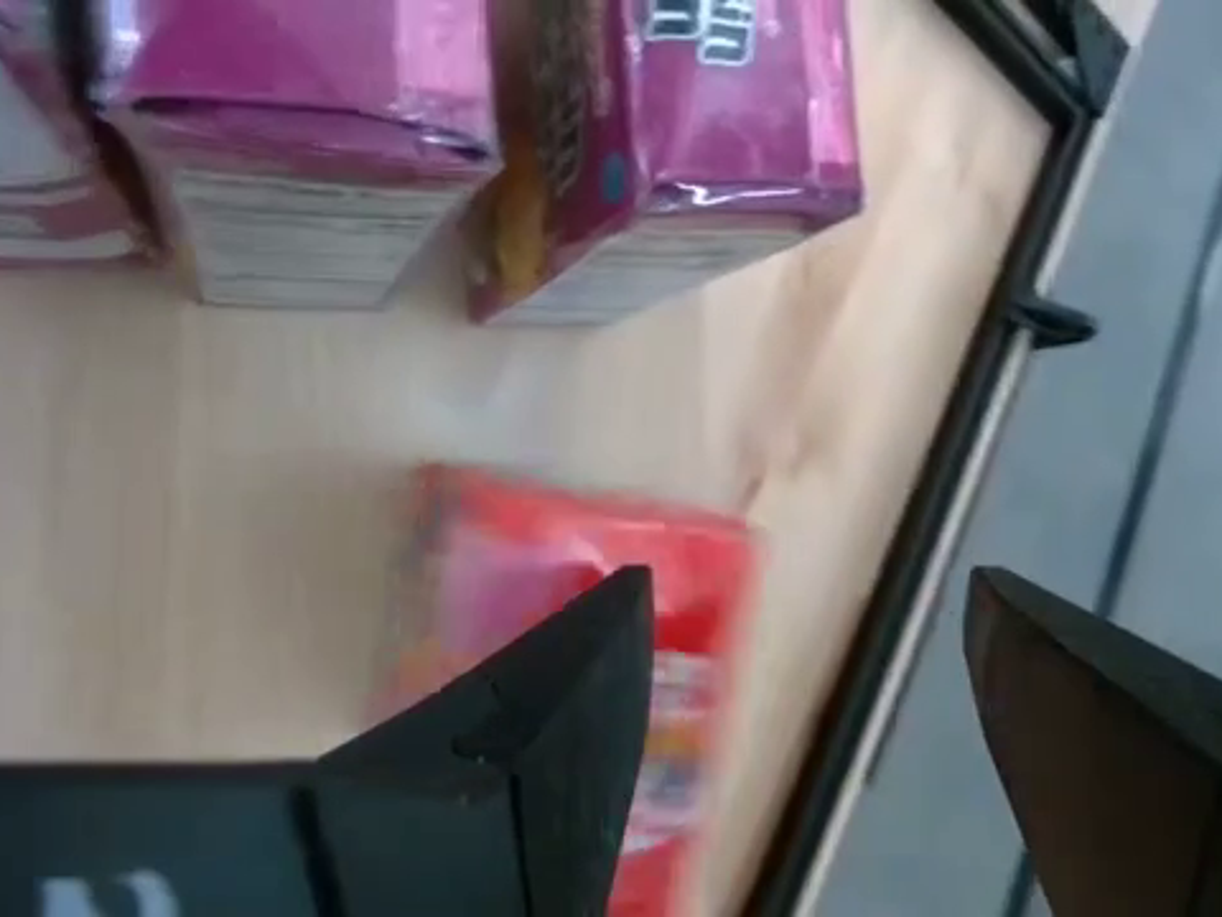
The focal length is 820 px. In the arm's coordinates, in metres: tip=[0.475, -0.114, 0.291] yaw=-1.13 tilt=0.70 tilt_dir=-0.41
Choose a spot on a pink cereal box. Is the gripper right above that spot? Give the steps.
Pink cereal box: pixel (16, 194)
Spot straight below the gripper: (511, 565)
Gap right in the picture: about -0.096 m
Gap up in the picture: about 0.060 m
Picture right, in the arm's axes = (cos(yaw), sin(yaw)) = (cos(-1.13), sin(-1.13)) = (0.427, -0.904)
Picture up, in the arm's axes = (-sin(yaw), cos(yaw)) = (0.904, 0.427)
Move = gap right * picture right + gap up * picture up = -0.096 * (0.427, -0.904) + 0.060 * (0.904, 0.427) = (0.013, 0.112) m
Target = tip + move = (0.475, -0.114) + (0.013, 0.112) = (0.488, -0.002) m
Length of the move = sqrt(0.013^2 + 0.112^2) = 0.113 m
Lined up (within 0.02 m)? 0.113 >= 0.02, so no
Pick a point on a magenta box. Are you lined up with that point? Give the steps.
Magenta box: pixel (299, 110)
Spot straight below the gripper: (511, 565)
Gap right in the picture: about -0.061 m
Gap up in the picture: about 0.059 m
Picture right, in the arm's axes = (cos(yaw), sin(yaw)) = (cos(-1.13), sin(-1.13)) = (0.427, -0.904)
Picture up, in the arm's axes = (-sin(yaw), cos(yaw)) = (0.904, 0.427)
Move = gap right * picture right + gap up * picture up = -0.061 * (0.427, -0.904) + 0.059 * (0.904, 0.427) = (0.027, 0.080) m
Target = tip + move = (0.475, -0.114) + (0.027, 0.080) = (0.502, -0.034) m
Length of the move = sqrt(0.027^2 + 0.080^2) = 0.084 m
Lined up (within 0.02 m)? 0.084 >= 0.02, so no
